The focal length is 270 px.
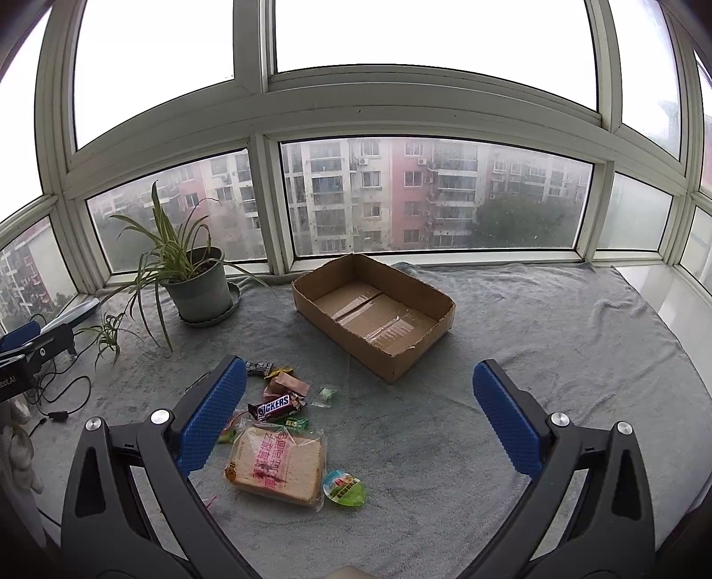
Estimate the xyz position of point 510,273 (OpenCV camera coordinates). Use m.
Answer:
(0.375, -0.023, 0.603)

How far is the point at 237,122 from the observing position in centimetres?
42.1

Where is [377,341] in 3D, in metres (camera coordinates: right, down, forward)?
(0.032, 0.097, 0.443)

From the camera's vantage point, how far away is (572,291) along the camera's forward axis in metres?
0.526

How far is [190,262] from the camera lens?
1.564ft

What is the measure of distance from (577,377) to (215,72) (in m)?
0.893

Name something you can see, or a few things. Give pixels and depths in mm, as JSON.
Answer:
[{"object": "grey-blanketed bench", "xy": [534, 312], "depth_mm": 480}, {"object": "box", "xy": [374, 312], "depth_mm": 510}, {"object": "green jelly cup", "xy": [345, 488], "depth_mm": 237}, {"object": "bread slice", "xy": [278, 468], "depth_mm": 242}]

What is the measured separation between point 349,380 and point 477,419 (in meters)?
0.194

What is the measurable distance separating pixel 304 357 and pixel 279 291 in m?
0.204

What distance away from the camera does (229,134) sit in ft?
1.427

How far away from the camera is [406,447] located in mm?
293

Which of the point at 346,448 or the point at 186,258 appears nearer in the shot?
the point at 346,448

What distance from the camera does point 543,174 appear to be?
538 millimetres

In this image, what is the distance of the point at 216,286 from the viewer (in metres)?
0.481

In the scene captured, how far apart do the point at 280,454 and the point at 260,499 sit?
0.071 metres

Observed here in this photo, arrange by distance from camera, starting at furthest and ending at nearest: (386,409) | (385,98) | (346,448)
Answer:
(385,98) → (386,409) → (346,448)

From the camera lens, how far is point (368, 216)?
610 mm

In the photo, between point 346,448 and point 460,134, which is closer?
point 346,448
